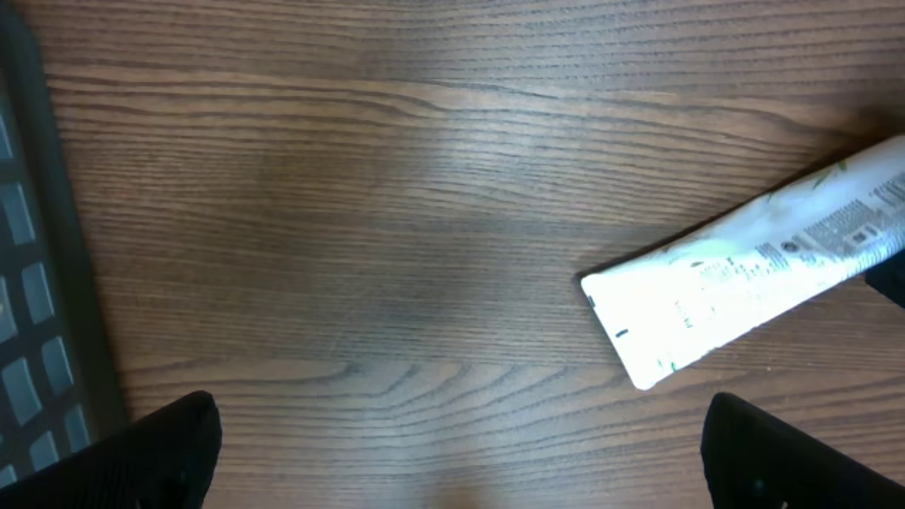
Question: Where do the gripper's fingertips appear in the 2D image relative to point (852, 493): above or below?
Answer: In the 2D image, the gripper's fingertips are above point (852, 493).

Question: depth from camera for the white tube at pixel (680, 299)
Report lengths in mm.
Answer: The camera sees the white tube at pixel (680, 299) at a depth of 269 mm.

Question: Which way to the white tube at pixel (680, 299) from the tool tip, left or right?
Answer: To line up with the white tube at pixel (680, 299), the gripper must shift right.

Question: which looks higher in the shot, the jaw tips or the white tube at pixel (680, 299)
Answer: In the shot, the white tube at pixel (680, 299) appears higher than the jaw tips.

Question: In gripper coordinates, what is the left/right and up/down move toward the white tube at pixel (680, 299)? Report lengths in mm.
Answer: To center the white tube at pixel (680, 299) on the tool axis, the gripper moves 133 mm right and 69 mm down.

